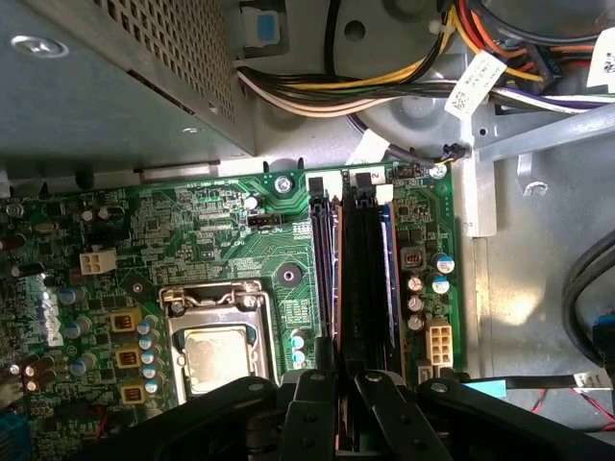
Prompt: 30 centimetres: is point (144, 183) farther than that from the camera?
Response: No

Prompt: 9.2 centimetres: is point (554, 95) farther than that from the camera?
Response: Yes

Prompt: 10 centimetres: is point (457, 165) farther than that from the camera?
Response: Yes

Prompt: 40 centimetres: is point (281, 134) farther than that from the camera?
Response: No

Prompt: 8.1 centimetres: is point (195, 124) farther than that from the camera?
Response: Yes

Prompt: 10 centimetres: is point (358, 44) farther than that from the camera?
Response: Yes

